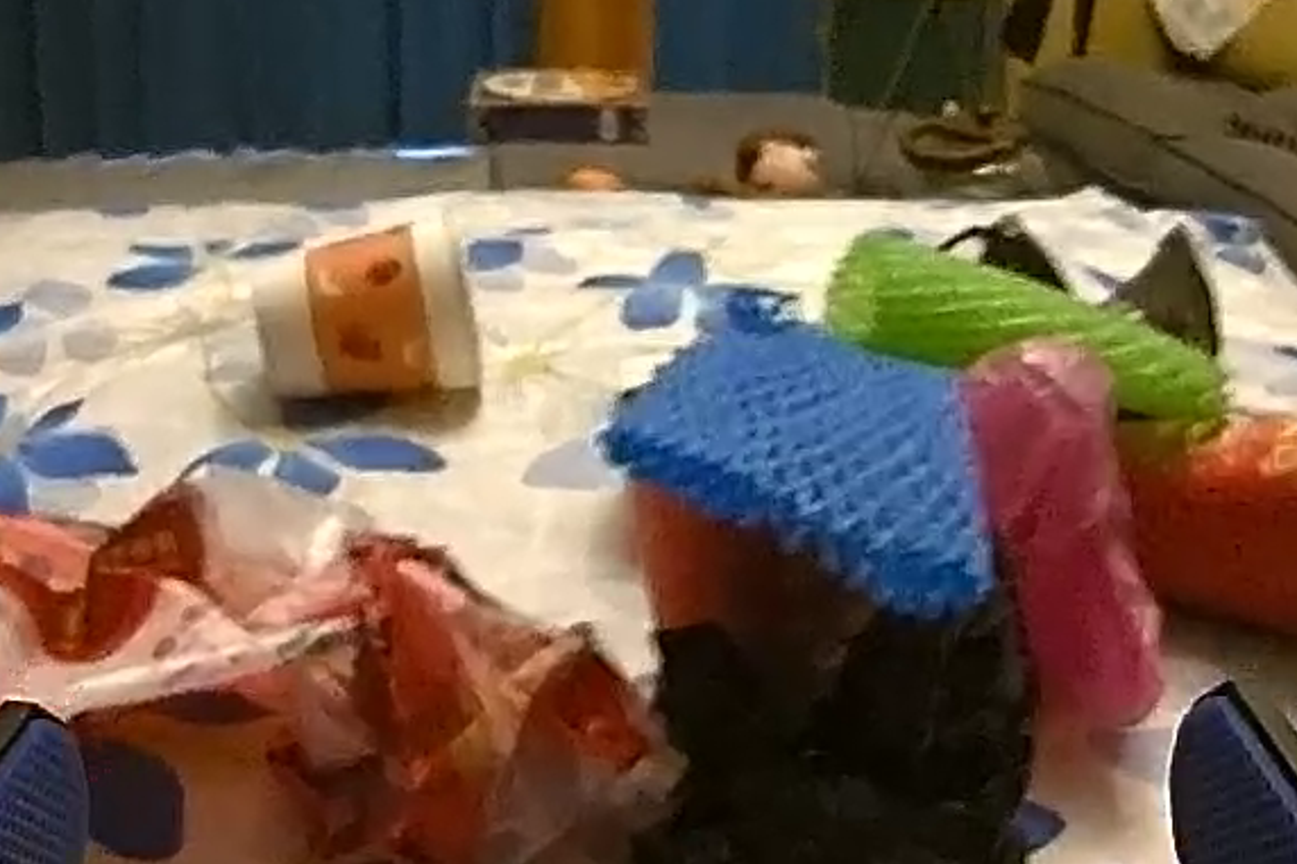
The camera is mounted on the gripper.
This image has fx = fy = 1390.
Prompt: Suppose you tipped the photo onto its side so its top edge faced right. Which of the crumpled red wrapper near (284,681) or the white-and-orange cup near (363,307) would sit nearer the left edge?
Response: the crumpled red wrapper

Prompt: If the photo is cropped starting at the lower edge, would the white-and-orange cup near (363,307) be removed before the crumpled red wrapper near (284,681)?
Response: no

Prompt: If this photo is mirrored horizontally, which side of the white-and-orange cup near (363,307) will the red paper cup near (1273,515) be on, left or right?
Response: left

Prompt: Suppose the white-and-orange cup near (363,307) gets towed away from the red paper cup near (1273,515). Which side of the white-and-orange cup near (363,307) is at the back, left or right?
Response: right

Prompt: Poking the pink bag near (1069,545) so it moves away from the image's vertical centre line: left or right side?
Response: left

